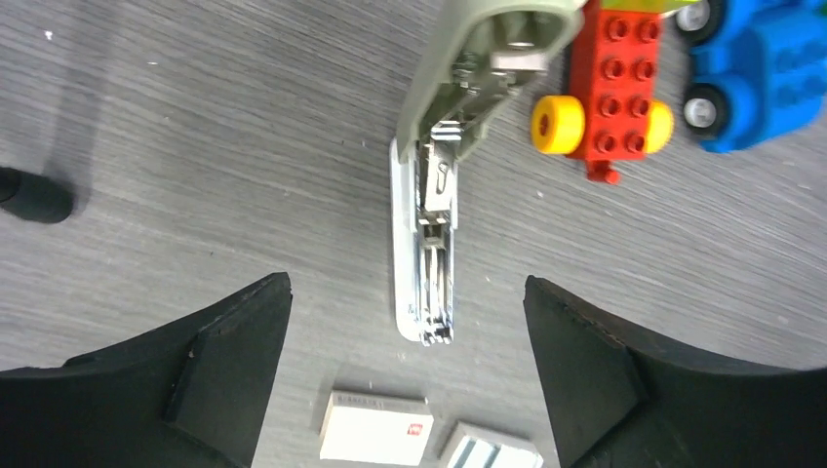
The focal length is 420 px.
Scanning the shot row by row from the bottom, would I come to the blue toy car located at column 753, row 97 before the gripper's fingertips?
No.

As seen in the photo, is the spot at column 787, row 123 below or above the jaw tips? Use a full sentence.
The spot at column 787, row 123 appears above the jaw tips in the photo.

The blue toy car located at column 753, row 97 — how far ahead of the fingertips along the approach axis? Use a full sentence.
Moving straight along its axis, the tool tip reaches the level of the blue toy car located at column 753, row 97 after 0.096m.

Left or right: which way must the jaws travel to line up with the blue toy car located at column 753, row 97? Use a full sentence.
To grasp the blue toy car located at column 753, row 97, the jaws have to slide right.

